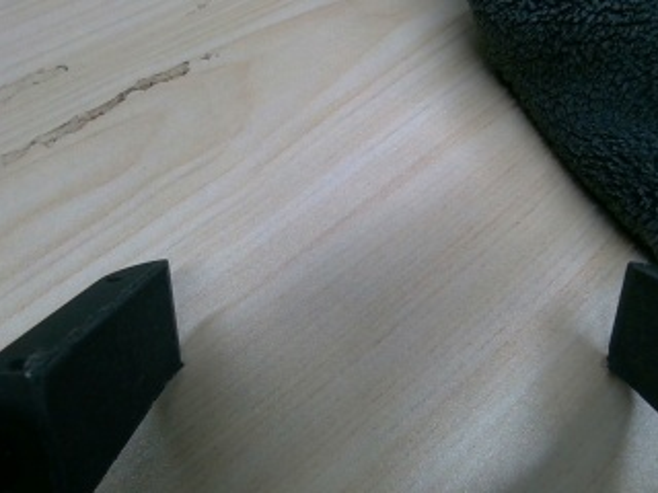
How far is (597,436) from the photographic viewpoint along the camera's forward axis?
89 mm

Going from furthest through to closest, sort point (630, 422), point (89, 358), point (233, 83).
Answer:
1. point (233, 83)
2. point (630, 422)
3. point (89, 358)

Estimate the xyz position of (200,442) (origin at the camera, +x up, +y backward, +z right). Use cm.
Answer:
(-4.1, -9.4, -2.6)

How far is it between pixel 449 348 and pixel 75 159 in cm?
11.2

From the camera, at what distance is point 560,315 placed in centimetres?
10.0

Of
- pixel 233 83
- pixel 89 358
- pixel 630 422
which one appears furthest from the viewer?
pixel 233 83

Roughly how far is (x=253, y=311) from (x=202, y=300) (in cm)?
1.3

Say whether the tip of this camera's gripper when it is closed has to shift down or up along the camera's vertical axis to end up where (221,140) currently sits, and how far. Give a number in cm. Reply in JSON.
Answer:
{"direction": "up", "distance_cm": 3.8}

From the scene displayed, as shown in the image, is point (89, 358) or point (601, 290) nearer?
point (89, 358)

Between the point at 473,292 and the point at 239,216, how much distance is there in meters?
0.062

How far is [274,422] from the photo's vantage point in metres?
0.094

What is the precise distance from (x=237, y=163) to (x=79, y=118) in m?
0.051

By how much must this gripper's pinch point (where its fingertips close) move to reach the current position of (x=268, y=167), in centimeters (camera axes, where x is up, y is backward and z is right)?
(2.9, -1.1, -3.2)

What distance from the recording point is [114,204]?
0.120m

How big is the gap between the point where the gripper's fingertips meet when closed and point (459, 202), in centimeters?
2.7

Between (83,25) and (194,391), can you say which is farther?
(83,25)

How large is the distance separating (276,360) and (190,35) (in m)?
0.111

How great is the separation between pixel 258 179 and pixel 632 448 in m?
0.106

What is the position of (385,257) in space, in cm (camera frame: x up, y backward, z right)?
(-0.3, -11.0, 1.4)

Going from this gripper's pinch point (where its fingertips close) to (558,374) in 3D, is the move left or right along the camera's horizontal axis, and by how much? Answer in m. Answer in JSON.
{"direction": "right", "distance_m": 0.034}

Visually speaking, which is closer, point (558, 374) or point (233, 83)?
point (558, 374)

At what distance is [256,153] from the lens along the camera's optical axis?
0.126m

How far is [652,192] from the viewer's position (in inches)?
4.03

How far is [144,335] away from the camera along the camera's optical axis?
77mm

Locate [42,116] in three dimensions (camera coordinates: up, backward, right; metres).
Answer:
(0.038, -0.136, -0.084)

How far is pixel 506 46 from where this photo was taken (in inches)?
4.79

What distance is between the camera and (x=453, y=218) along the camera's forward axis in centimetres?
11.3
